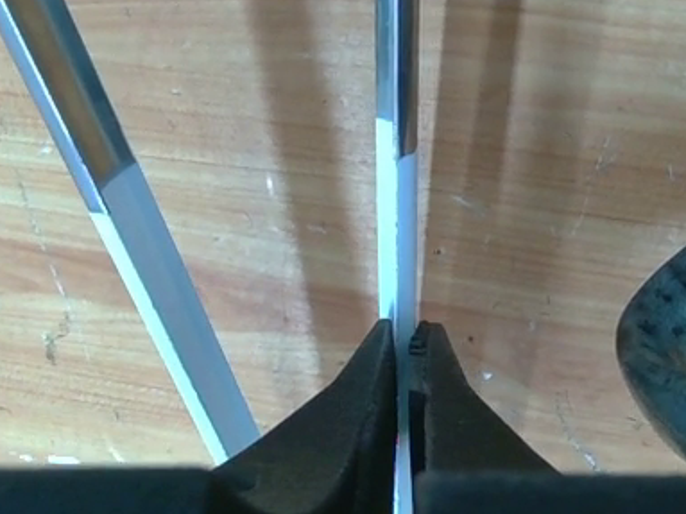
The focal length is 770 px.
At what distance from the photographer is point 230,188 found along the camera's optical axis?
17.2 centimetres

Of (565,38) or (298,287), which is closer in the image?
(565,38)

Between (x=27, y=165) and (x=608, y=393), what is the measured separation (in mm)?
140

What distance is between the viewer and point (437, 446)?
87mm

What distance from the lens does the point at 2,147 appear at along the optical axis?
0.185 meters

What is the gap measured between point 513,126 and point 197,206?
0.072m

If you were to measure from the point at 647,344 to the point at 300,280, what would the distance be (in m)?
0.088

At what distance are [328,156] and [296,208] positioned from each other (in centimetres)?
1.4

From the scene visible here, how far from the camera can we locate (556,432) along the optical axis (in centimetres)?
17.1

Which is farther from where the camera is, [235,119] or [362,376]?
[235,119]

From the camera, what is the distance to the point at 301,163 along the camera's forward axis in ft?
0.544

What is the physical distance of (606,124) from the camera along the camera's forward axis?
145 mm

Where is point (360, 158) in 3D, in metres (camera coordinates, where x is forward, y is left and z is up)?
(0.162, -0.004, 0.021)

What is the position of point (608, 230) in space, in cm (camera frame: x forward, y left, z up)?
(15.2, -5.4, 0.5)

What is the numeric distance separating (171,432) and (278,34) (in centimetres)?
10.2

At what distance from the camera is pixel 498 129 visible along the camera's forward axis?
0.497 feet

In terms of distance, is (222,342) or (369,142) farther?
(222,342)

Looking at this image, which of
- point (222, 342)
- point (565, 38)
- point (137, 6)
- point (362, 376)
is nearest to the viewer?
point (362, 376)

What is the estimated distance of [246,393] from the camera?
18.9cm

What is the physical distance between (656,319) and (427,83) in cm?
6.8

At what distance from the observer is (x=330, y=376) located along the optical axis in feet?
0.596

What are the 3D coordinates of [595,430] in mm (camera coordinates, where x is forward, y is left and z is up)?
(168, -57, -39)

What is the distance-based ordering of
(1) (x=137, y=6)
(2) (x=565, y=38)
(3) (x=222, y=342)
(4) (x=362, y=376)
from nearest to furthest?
(4) (x=362, y=376), (2) (x=565, y=38), (1) (x=137, y=6), (3) (x=222, y=342)
